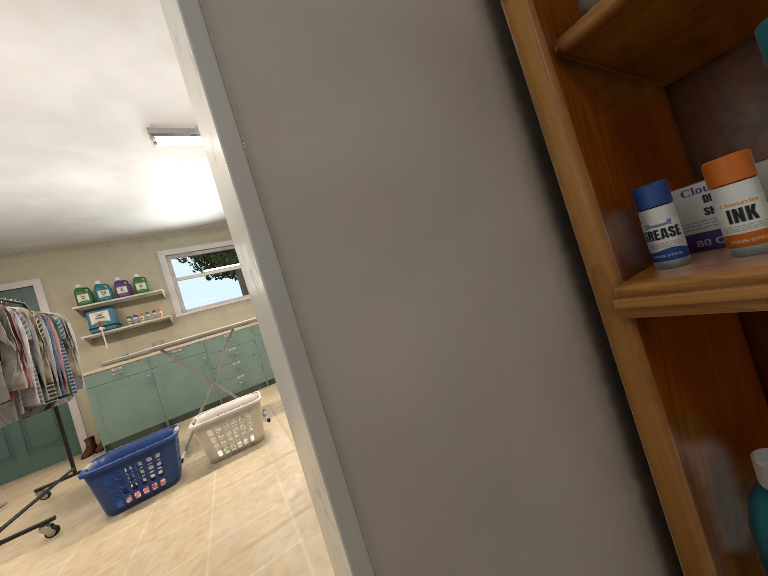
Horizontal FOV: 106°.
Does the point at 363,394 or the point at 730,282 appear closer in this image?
the point at 363,394

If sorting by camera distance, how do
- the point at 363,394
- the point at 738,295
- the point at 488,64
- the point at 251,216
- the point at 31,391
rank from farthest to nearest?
the point at 31,391
the point at 488,64
the point at 738,295
the point at 363,394
the point at 251,216

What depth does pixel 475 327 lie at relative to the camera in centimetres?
32.2

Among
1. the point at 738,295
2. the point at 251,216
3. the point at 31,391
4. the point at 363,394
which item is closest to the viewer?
the point at 251,216

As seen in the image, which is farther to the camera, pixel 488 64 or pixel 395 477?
pixel 488 64

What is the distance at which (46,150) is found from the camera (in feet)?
6.811

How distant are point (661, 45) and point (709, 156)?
0.990 feet

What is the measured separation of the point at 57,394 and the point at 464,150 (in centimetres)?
304.4

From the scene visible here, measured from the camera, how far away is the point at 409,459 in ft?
0.848

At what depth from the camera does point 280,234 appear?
0.773 ft

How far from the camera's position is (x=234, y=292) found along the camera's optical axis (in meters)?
9.645

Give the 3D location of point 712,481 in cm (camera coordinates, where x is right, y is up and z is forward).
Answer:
(49.7, -29.3, 43.4)

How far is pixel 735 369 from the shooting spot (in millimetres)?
565

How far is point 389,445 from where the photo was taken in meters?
0.251

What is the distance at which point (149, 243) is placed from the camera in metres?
3.962

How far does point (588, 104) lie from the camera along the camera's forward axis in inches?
17.21

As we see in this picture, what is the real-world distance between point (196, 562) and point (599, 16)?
6.006 feet

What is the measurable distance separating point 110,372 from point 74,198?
5.988 ft

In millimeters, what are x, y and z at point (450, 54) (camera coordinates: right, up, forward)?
(87, 307, 378)

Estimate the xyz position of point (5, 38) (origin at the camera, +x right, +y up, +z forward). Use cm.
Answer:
(-181.4, 119.6, 137.7)

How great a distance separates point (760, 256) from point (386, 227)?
401 millimetres

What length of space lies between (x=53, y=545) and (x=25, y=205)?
2783mm
